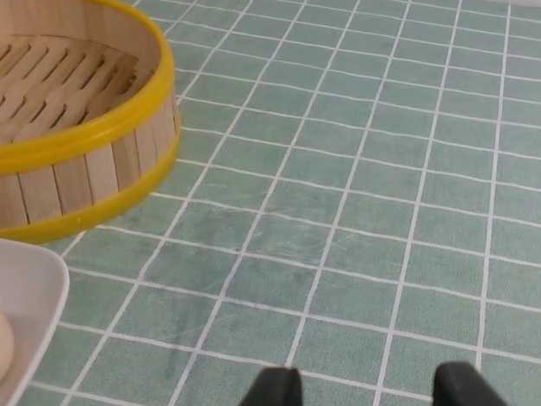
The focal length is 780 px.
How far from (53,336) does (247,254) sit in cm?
11.8

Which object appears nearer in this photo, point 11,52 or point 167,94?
point 167,94

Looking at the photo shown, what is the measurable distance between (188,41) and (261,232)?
26.2 cm

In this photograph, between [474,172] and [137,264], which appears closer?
[137,264]

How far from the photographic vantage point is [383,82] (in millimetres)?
638

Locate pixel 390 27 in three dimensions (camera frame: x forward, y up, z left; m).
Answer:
(0.718, 0.162, -0.111)

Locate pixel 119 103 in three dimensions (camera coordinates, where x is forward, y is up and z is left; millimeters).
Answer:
(547, 68, 103)

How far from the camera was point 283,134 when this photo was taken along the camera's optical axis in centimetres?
57.3

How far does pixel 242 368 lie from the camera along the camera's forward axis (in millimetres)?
401

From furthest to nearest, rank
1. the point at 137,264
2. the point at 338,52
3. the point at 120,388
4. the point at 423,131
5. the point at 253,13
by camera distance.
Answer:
the point at 253,13 → the point at 338,52 → the point at 423,131 → the point at 137,264 → the point at 120,388

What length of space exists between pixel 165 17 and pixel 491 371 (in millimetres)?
461

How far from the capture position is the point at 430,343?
41.4cm

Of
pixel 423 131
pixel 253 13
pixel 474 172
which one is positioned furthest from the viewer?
pixel 253 13

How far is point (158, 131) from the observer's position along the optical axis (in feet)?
1.64

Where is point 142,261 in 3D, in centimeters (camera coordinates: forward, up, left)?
(46.4, -3.4, 7.4)

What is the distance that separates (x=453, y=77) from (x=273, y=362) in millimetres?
344

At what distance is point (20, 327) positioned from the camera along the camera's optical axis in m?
0.41

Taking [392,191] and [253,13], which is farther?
[253,13]

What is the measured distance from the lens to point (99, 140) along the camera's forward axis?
456mm

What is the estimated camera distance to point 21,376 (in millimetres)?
376

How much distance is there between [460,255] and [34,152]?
25.3cm

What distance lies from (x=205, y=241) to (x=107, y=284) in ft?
0.21

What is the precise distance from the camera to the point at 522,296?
44.3 cm
